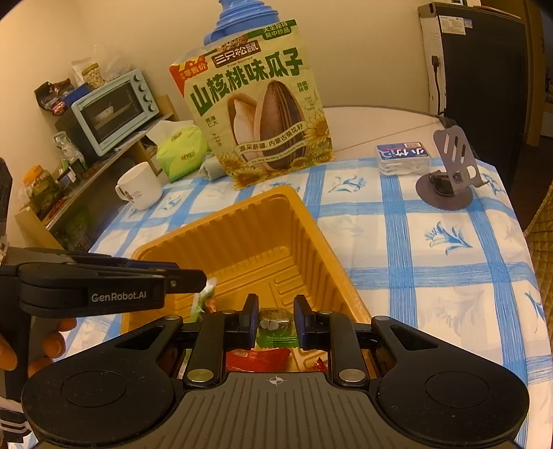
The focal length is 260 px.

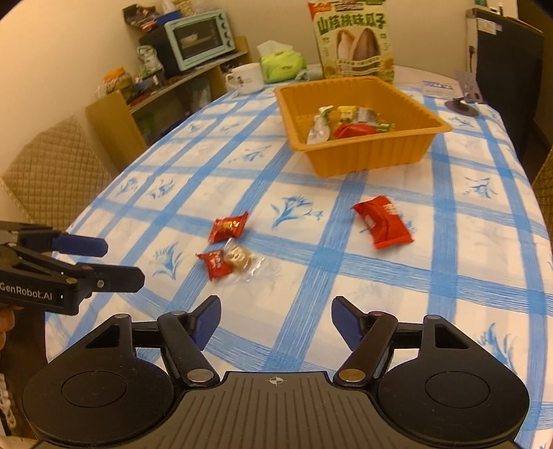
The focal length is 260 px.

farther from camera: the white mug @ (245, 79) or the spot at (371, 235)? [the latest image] the white mug @ (245, 79)
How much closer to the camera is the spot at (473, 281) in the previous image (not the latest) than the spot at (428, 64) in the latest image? 661 mm
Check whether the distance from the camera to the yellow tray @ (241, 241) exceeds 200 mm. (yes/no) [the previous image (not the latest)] yes
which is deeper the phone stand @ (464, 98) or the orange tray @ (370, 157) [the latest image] the phone stand
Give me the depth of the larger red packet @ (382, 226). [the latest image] 236 mm
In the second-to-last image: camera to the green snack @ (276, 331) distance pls 125 mm
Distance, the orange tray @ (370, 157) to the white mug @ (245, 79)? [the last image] 519 mm
